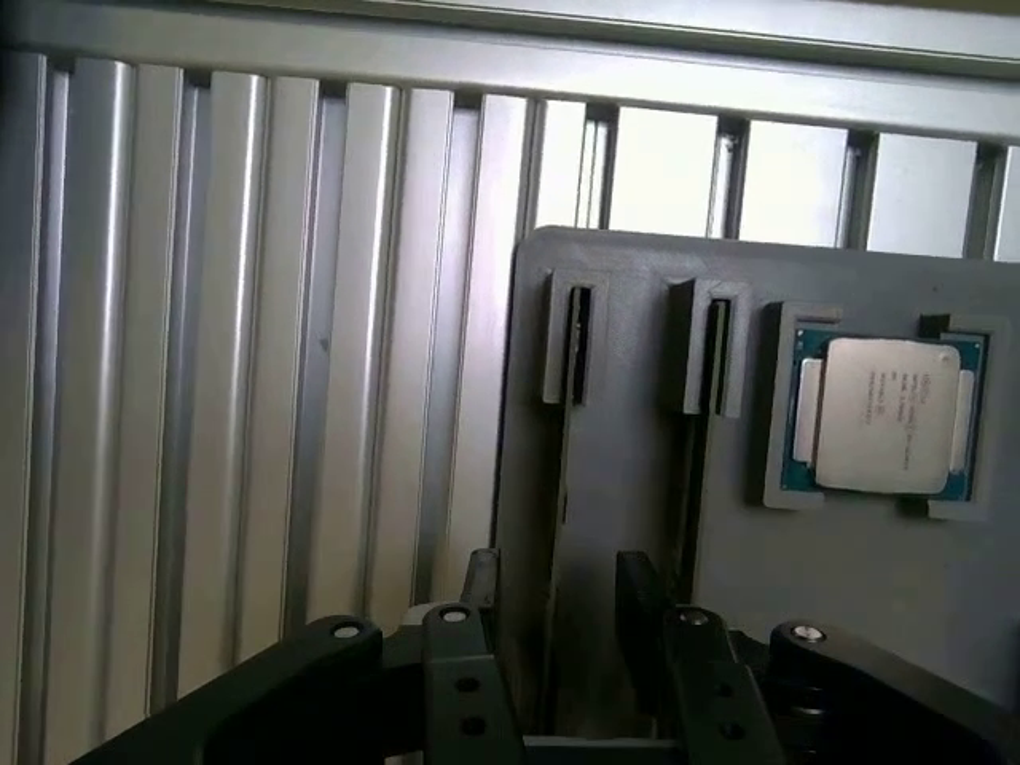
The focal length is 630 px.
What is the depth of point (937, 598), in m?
0.187
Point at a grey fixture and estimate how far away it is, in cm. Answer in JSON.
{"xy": [628, 480], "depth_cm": 18.4}
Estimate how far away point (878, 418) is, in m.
0.170
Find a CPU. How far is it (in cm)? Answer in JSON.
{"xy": [882, 411], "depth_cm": 17.0}
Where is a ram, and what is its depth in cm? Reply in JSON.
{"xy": [561, 480], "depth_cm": 17.7}
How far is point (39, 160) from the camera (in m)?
0.185
